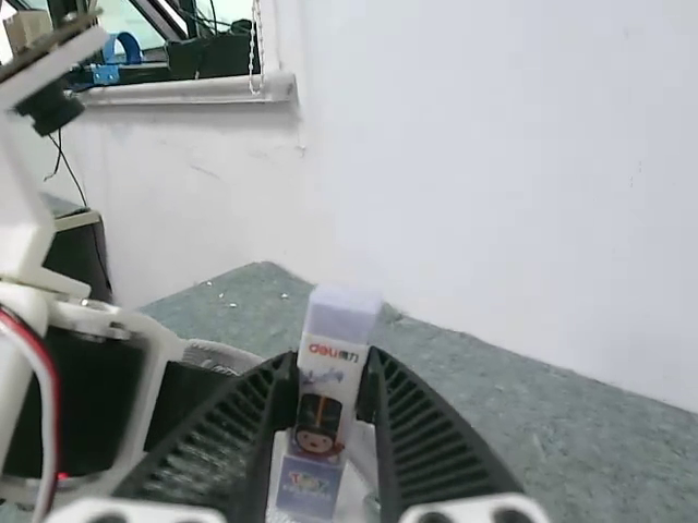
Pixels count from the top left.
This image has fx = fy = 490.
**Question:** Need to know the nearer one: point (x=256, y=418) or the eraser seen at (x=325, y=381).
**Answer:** Should be point (x=256, y=418).

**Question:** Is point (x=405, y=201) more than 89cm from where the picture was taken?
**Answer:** no

